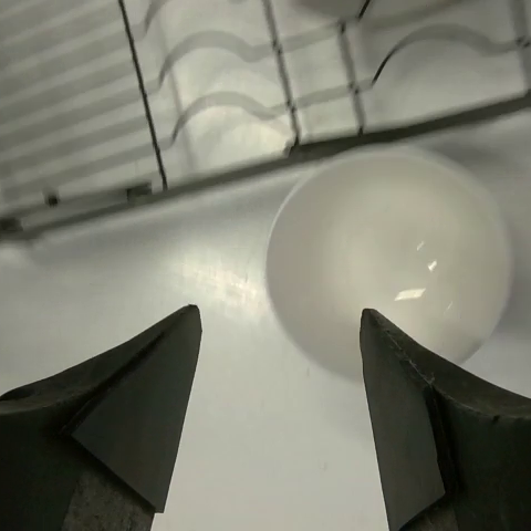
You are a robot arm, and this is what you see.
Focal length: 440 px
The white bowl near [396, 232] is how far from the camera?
roughly 268 mm

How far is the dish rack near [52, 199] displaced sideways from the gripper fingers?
left by 173 mm

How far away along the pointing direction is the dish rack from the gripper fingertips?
roughly 156 mm

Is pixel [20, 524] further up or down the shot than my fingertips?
down

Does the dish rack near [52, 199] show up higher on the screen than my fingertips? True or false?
true

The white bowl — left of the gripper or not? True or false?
false

